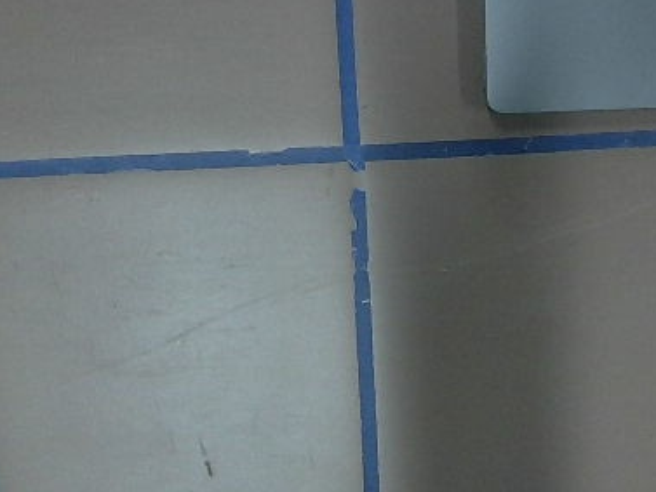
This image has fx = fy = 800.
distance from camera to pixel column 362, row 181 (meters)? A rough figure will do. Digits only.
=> 0.49
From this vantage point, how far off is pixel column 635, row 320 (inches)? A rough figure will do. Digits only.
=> 19
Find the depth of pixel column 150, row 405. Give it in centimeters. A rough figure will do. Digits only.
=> 52
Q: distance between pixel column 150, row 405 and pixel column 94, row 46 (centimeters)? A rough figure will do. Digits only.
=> 22
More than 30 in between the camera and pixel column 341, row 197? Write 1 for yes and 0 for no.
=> 0
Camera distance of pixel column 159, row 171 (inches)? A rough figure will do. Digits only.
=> 20
